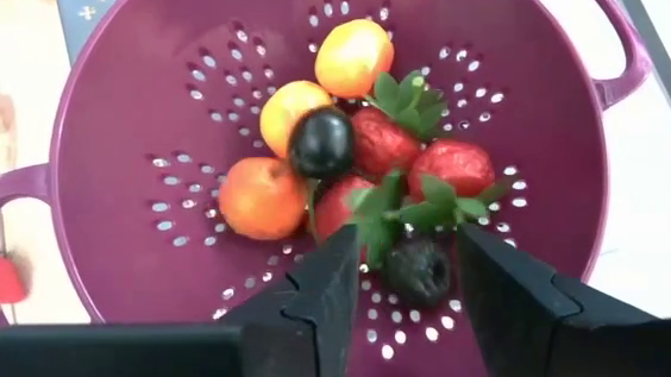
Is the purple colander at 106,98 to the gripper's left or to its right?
left

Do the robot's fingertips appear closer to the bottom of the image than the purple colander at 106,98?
yes

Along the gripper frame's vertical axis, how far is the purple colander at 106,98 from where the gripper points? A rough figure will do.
4 cm up

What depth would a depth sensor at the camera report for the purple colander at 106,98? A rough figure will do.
about 11 cm

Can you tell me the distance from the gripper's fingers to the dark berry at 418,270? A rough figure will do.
about 2 cm

